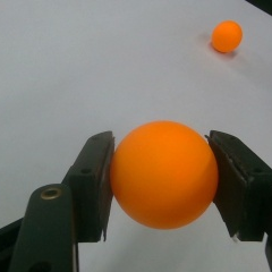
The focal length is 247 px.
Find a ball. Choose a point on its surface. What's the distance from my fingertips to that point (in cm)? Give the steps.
Where the fingertips would meet: pixel (158, 152), depth ≈ 11.4 cm
Ball: pixel (226, 35), depth ≈ 31.9 cm
Ahead = object depth - fingertip depth = 31.9 - 11.4 = 20.5 cm
Right of the fingertips ≈ 10.6 cm
Down from the fingertips ≈ -13.8 cm
Straight-line distance = sqrt(ahead^2 + right^2 + down^2) = sqrt(20.5^2 + 10.6^2 + (-13.8)^2) = 26.9 cm
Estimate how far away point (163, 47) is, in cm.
31.8
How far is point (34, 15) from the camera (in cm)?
29.4
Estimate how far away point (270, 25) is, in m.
0.427
